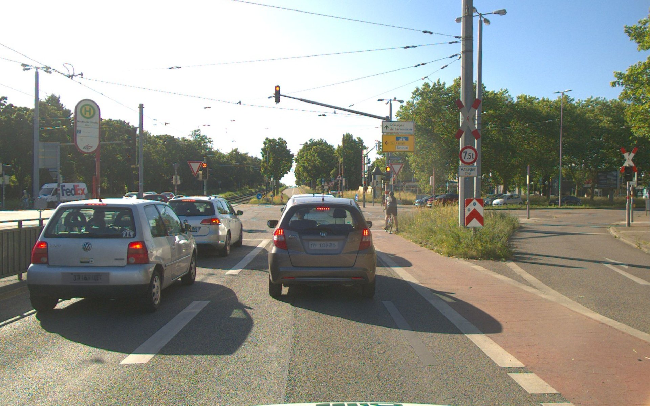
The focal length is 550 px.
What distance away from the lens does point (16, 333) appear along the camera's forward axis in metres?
6.03

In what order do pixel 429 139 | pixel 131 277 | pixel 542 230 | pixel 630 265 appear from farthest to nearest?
pixel 429 139
pixel 542 230
pixel 630 265
pixel 131 277

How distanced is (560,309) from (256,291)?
4.57 metres

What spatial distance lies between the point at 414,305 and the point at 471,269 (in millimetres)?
4772

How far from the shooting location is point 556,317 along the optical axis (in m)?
7.23

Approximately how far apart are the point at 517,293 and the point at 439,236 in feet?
26.2

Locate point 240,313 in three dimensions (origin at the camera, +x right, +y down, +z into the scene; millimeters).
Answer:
(-1183, 1434, 7231)

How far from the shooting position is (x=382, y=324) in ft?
21.8

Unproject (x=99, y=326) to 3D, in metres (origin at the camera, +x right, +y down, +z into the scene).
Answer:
(-2.74, 1.43, 6.49)

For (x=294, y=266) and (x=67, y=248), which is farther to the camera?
(x=294, y=266)

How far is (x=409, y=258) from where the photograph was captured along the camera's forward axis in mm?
14097

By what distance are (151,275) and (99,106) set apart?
23.1 feet

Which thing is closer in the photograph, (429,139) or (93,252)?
(93,252)

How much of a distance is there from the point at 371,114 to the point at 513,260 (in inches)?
760

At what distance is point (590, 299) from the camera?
28.3 ft

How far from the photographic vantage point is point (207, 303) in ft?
25.3

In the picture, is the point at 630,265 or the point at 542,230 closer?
the point at 630,265

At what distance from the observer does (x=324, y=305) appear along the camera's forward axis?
305 inches

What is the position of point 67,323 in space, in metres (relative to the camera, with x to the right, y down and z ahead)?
(-3.15, 1.41, 6.55)

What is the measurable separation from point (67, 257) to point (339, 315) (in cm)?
354

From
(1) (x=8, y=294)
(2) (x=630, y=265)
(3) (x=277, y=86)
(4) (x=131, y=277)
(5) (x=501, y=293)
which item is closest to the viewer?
(4) (x=131, y=277)

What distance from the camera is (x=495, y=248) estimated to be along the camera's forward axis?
14.7m

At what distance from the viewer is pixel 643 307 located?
318 inches
